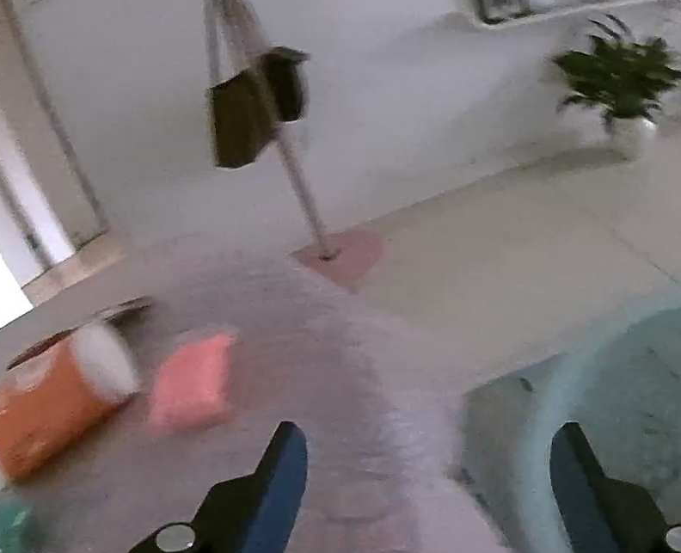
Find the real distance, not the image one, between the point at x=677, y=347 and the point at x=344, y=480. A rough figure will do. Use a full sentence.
The distance separating the point at x=677, y=347 and the point at x=344, y=480 is roughly 0.3 meters.
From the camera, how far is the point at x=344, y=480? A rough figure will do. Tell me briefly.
The camera depth at the point at x=344, y=480 is 0.2 meters.
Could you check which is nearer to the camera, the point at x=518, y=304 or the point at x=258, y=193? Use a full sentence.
Looking at the point at x=518, y=304 and the point at x=258, y=193, the camera sits closer to the point at x=518, y=304.
